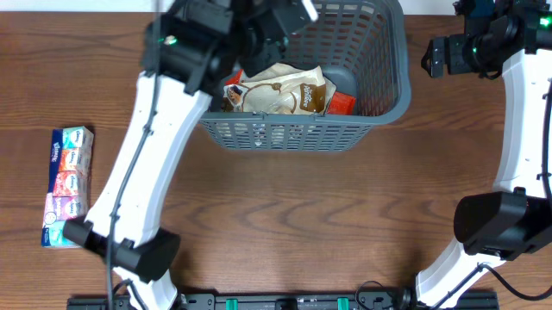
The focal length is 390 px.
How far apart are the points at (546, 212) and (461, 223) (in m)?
0.097
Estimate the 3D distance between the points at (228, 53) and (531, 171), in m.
0.365
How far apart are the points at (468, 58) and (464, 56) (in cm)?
1.3
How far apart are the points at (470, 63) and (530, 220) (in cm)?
27.9
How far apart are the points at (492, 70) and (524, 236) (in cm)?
30.2
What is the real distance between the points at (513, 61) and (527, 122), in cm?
8.5
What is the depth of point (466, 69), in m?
0.661
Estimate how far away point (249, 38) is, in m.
0.494
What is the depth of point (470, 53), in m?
0.633
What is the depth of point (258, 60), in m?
0.556
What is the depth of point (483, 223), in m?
0.473
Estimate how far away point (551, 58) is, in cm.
46.9
